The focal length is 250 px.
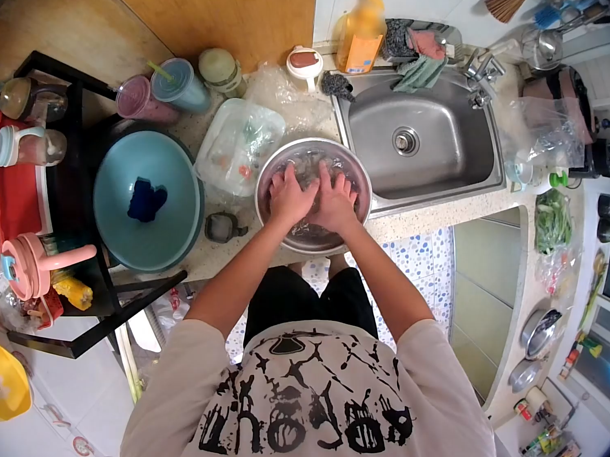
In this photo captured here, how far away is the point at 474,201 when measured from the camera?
2.123 ft

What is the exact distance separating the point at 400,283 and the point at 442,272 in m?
1.346

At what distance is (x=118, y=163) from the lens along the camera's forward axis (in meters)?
0.518

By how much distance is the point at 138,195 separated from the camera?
57.2cm

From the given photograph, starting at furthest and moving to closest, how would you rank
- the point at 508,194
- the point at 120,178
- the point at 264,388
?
the point at 508,194, the point at 120,178, the point at 264,388

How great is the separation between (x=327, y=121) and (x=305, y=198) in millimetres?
234

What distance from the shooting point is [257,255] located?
431mm

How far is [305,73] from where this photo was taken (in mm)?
462

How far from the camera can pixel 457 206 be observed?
0.646 m

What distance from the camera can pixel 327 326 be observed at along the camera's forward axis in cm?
55.7

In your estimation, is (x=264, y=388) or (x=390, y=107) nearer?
(x=264, y=388)

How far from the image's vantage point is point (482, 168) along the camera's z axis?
0.696 metres

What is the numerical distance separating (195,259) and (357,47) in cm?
67.7

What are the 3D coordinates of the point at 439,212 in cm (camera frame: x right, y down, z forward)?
(38.2, -4.3, 64.5)

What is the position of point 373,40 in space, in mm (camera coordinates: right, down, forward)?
(159, -409, 425)

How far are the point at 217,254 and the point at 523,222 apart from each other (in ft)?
3.560

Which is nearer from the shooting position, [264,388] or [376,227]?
[264,388]

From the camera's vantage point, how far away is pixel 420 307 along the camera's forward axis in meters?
0.381

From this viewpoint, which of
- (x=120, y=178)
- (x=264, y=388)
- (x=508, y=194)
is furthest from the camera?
(x=508, y=194)

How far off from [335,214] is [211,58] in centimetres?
40.6

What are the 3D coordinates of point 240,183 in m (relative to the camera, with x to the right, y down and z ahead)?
(-0.156, -0.108, 0.594)

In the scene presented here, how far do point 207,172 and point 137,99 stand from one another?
233 millimetres
